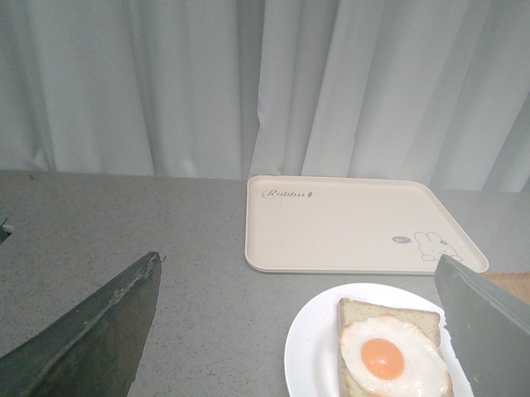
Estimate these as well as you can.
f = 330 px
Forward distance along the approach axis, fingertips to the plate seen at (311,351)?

~0.147m

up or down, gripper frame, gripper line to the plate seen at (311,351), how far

0.247m down

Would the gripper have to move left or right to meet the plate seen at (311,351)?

right

